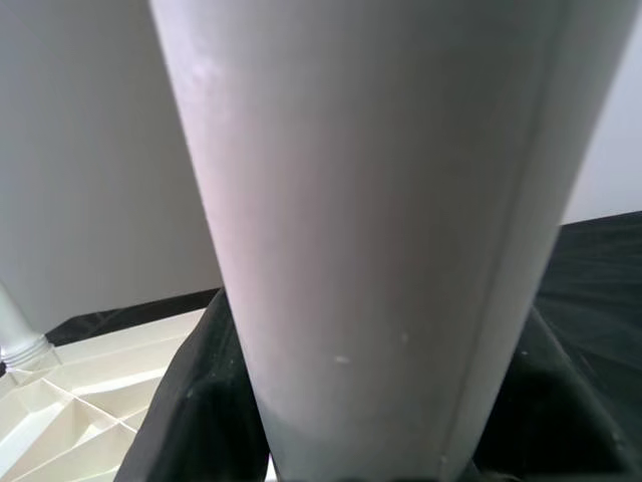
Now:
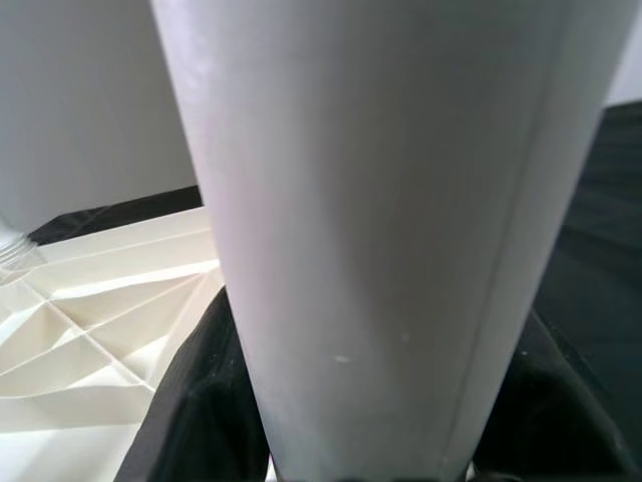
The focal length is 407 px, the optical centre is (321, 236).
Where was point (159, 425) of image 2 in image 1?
on the gripper
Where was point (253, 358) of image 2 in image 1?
on the gripper
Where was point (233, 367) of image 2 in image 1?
on the gripper
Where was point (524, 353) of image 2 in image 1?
on the gripper
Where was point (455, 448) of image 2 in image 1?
on the gripper
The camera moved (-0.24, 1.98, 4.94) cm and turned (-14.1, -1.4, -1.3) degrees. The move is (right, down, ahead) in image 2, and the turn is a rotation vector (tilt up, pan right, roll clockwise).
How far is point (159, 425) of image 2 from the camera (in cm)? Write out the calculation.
Same point in image 1: it moves with the camera, so can't triangulate
Depth by eye: about 5.6 cm
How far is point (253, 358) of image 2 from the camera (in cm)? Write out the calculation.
Same point in image 1: it moves with the camera, so can't triangulate
Depth by eye: about 5.8 cm
